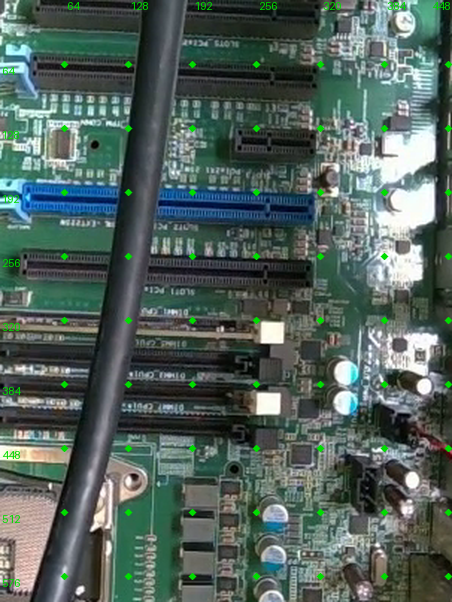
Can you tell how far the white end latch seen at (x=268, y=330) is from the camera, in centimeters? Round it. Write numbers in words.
Seventeen centimetres.

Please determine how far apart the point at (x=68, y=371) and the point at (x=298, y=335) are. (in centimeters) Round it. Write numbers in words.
Eight centimetres.

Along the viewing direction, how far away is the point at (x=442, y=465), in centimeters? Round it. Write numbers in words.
Twenty centimetres.

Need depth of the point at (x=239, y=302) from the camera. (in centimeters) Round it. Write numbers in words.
Nineteen centimetres.

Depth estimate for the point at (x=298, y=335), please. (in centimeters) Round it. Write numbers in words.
Nineteen centimetres.

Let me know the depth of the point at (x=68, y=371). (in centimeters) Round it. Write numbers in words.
Eighteen centimetres.

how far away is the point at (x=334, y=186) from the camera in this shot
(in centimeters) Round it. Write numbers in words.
Nineteen centimetres.

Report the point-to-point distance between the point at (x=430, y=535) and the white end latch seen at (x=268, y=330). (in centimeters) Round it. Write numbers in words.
Nine centimetres.

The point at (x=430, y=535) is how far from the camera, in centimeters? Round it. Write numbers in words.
Twenty centimetres.

